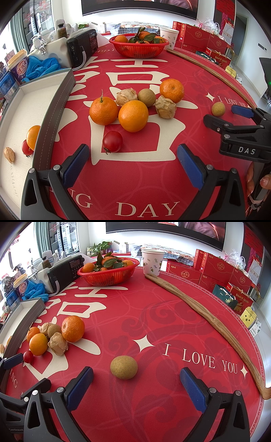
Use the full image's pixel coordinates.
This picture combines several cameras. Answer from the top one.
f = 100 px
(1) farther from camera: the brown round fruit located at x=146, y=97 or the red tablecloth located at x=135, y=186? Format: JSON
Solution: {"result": "brown round fruit"}
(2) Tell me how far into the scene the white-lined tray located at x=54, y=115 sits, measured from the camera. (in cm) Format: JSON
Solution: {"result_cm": 11.6}
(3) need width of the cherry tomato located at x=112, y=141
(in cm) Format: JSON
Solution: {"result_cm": 2.2}
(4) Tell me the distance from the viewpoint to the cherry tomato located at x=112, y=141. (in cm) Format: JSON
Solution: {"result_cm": 10.1}
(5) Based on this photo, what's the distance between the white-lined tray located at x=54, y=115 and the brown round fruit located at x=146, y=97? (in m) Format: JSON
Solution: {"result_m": 0.131}
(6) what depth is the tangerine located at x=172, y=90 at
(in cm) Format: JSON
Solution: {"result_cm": 13.1}
